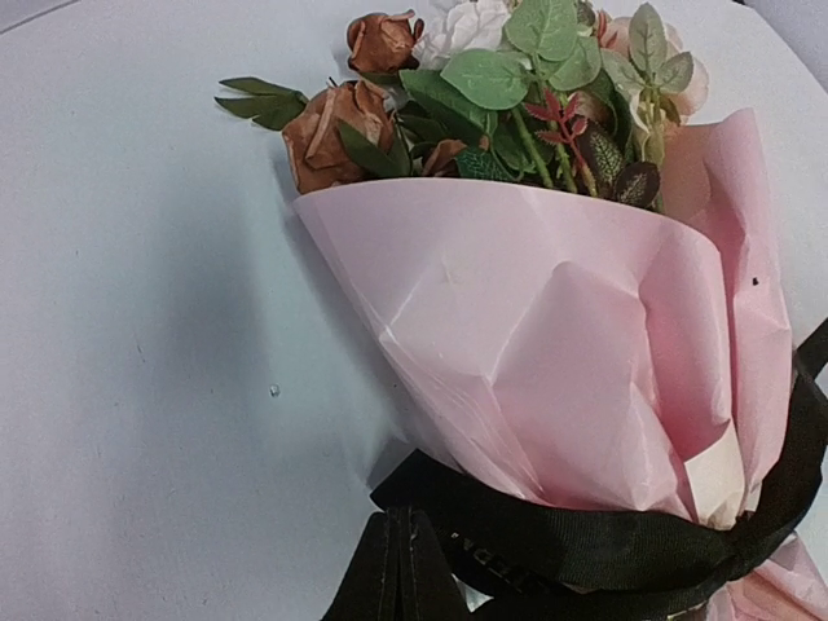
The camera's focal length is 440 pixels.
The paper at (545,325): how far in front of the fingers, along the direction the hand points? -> Approx. 5.2 centimeters
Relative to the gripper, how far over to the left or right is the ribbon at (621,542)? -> Right: 6.6 centimeters
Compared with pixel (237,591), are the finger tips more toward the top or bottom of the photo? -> Top
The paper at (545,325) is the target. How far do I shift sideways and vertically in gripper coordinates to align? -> Right: 4.3 centimeters and up: 2.5 centimeters
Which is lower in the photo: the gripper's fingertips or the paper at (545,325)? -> The gripper's fingertips
